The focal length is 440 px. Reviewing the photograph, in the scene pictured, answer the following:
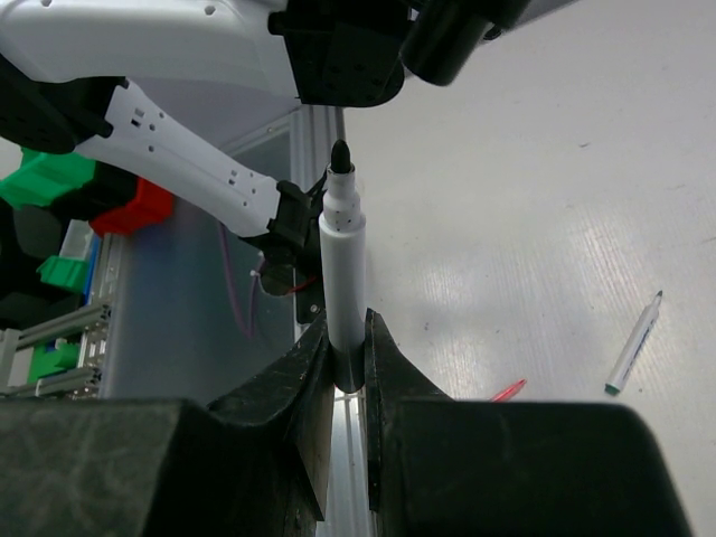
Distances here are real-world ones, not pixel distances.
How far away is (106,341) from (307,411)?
2.854 ft

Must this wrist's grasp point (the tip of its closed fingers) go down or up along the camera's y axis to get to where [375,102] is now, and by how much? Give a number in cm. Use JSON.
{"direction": "up", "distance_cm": 11.5}

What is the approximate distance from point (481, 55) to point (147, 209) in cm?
62.0

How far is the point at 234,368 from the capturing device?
0.641 meters

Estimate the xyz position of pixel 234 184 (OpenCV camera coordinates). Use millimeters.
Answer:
(-137, -85, 455)

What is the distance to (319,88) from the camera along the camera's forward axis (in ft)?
0.838

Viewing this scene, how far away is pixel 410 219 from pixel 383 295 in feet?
0.360

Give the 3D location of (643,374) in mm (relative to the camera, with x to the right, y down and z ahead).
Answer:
(262, 102, 411)

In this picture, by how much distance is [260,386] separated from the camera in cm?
8.5

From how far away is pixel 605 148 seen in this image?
50.2cm

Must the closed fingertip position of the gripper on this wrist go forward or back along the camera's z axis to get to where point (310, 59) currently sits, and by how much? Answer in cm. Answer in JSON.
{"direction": "forward", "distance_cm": 8.8}

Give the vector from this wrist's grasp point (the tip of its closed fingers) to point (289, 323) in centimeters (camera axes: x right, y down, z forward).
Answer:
(-10.4, 6.3, 47.2)

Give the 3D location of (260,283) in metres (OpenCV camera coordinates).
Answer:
(-0.163, 0.026, 0.672)

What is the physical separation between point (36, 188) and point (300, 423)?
2.767 ft

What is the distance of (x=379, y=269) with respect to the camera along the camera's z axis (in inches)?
23.16

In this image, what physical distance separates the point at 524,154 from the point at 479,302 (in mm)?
197

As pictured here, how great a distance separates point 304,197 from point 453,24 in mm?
500

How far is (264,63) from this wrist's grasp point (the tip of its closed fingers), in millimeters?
173

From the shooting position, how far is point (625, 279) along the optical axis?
44.6 cm

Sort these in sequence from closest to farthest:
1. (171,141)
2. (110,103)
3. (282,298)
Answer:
(110,103) → (171,141) → (282,298)

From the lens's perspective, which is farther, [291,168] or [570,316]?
[291,168]

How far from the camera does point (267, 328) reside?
63.7cm

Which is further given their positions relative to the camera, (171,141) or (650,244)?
(650,244)

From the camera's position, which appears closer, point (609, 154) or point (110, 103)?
point (110, 103)

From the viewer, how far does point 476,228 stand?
1.781 feet

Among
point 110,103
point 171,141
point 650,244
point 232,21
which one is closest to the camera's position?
point 232,21

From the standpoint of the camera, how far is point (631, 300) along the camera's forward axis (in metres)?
0.437
